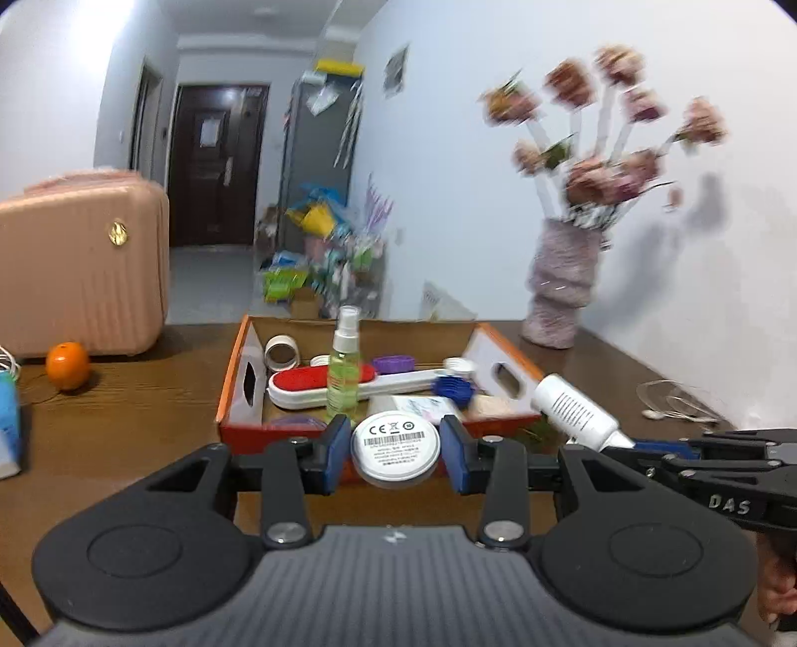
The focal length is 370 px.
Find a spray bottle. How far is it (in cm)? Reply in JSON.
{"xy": [344, 358], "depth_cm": 34.8}
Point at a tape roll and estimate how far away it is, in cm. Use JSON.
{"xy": [280, 353], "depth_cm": 46.1}
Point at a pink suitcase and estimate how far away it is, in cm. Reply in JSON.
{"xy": [84, 241], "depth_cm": 32.9}
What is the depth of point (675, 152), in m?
0.546
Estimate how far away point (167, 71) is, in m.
2.744
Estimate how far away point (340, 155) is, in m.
2.772
